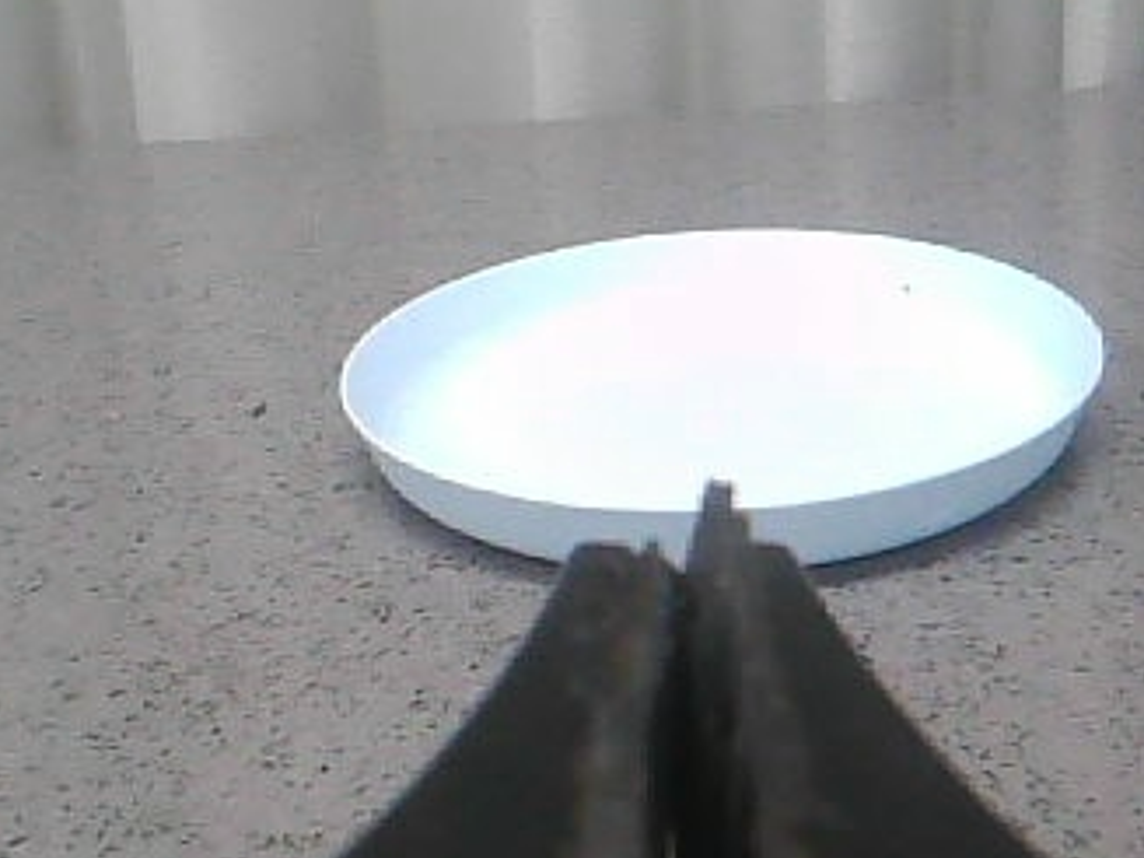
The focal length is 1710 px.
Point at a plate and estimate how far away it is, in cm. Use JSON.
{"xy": [876, 386], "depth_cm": 44.4}
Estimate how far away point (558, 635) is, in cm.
10.4
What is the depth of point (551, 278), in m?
0.49
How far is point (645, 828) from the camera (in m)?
0.08
